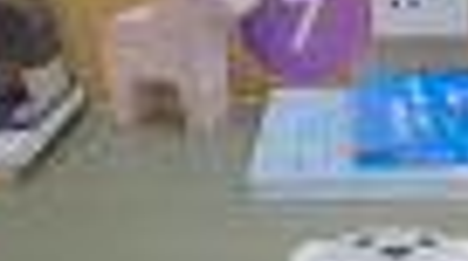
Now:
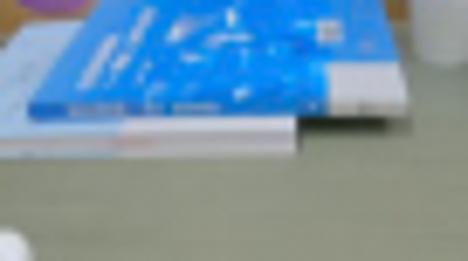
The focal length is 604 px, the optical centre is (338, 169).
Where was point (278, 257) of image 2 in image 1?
out of view
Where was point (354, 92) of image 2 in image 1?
out of view
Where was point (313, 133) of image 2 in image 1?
out of view
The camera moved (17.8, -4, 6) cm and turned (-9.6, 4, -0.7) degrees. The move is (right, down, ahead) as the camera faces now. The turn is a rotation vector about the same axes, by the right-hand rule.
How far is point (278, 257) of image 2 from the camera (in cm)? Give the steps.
Match in image 1: out of view, so can't triangulate
Estimated depth ≈ 28.7 cm
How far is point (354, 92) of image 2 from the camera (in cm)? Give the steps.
Match in image 1: out of view, so can't triangulate
Estimated depth ≈ 35.7 cm
